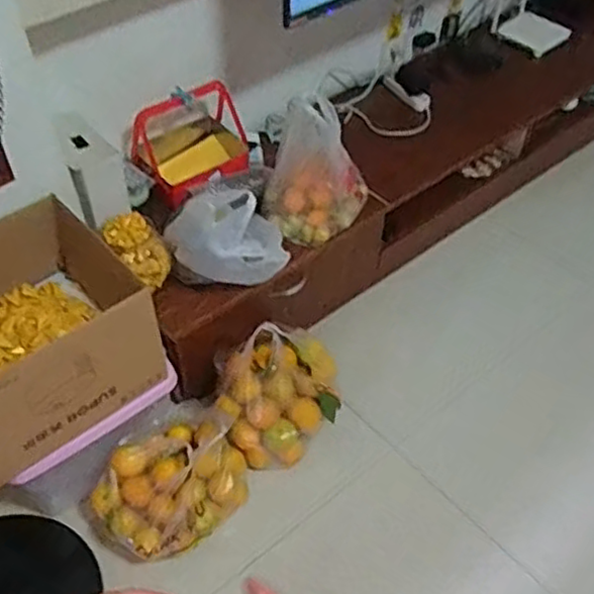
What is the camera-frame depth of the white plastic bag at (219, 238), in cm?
133.8
